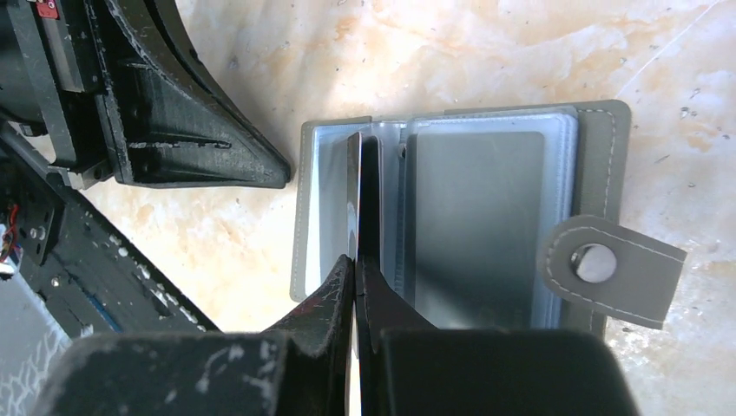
[request] Camera-wise, the point at (121, 57) or the point at (662, 167), which is closer?
[reply] point at (662, 167)
[request] What's farther from the viewpoint: the point at (519, 78) or the point at (255, 256)?
[reply] point at (255, 256)
[request] Say how far the point at (111, 125) is from the point at (121, 57). I need it in centimetres.
[reply] 3.2
[request] What is the distance between the camera and the point at (449, 188)? I need it in centimetres.
[reply] 13.5
[request] Which is at less depth: the point at (683, 74) or the point at (111, 125)?
[reply] point at (683, 74)
[request] How far is the point at (662, 167) located from the point at (683, 74)? I need it in centimetres.
[reply] 3.4
[request] How far is the point at (449, 188) located from the point at (519, 78)? I need it in centimetres.
[reply] 6.7
